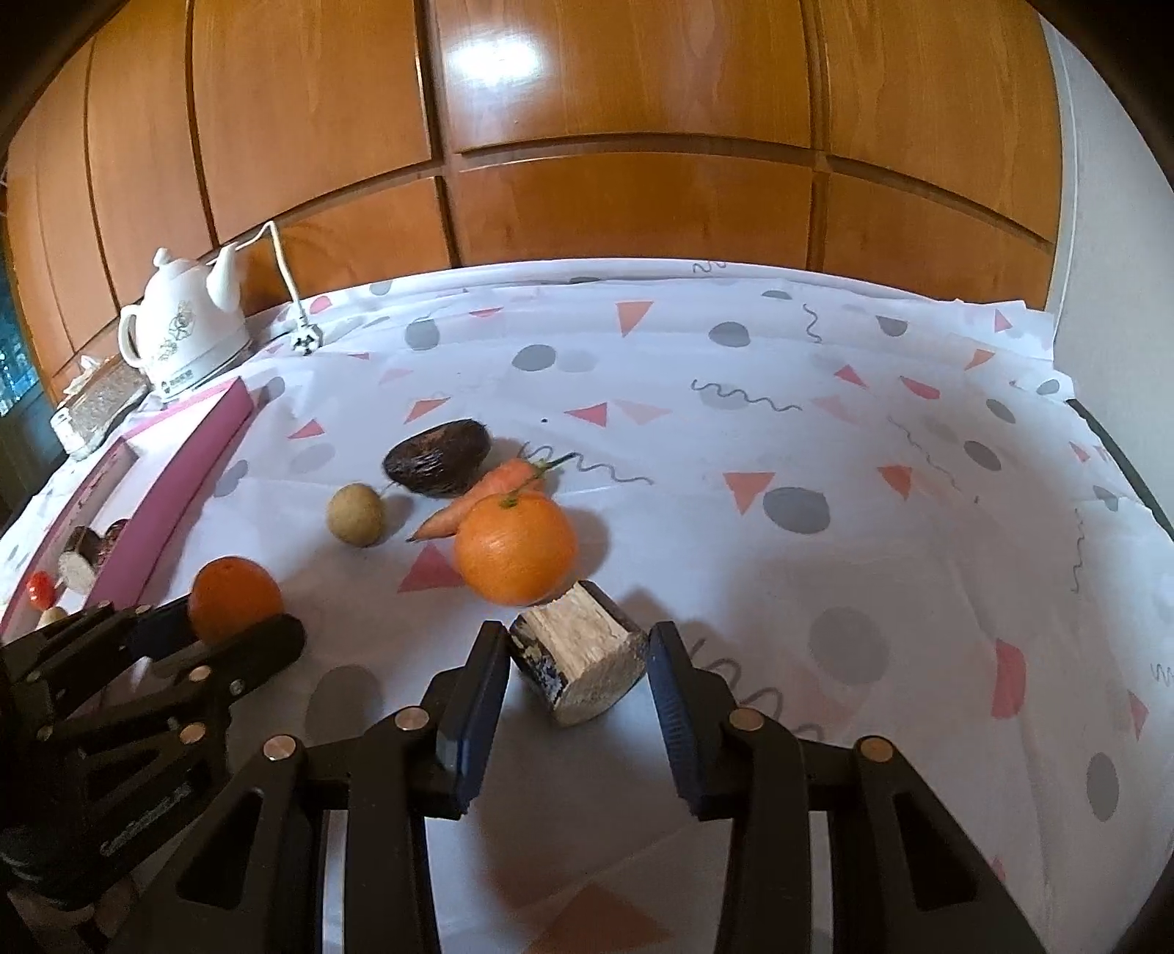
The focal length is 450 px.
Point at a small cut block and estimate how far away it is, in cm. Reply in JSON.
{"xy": [577, 647], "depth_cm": 10.5}
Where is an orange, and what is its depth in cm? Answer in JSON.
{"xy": [515, 541], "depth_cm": 13.3}
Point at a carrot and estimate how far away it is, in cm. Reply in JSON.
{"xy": [503, 478], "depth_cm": 17.5}
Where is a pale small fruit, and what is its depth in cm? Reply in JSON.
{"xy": [356, 508], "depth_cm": 16.6}
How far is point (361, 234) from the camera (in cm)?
40.4
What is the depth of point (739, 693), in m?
0.12
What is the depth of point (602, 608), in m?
0.11
